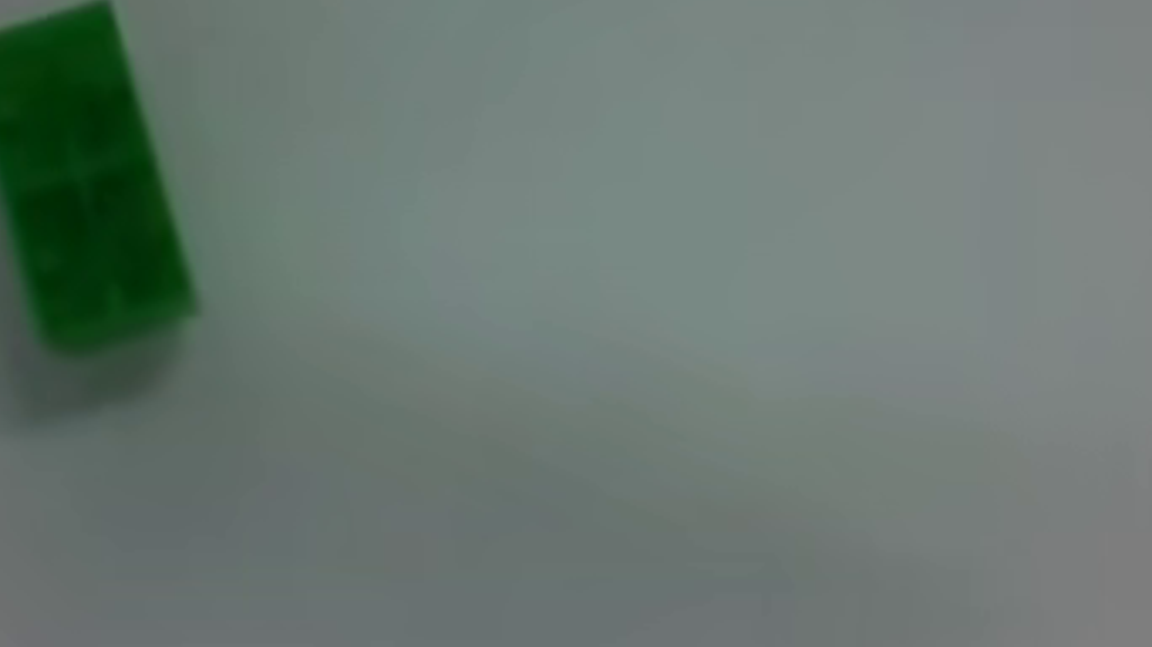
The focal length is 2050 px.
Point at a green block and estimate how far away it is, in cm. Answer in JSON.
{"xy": [102, 264], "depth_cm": 20.0}
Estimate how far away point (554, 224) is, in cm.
20.9
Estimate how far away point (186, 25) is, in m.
0.215
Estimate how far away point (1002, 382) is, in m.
0.204
